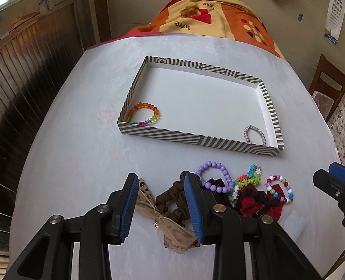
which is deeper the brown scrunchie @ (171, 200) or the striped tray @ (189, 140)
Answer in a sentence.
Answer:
The striped tray sits farther back.
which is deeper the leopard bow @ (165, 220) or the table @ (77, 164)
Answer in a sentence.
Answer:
The table sits farther back.
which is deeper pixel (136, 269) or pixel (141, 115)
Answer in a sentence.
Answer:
Pixel (141, 115) sits farther back.
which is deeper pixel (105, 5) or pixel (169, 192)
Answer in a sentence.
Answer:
Pixel (105, 5) sits farther back.
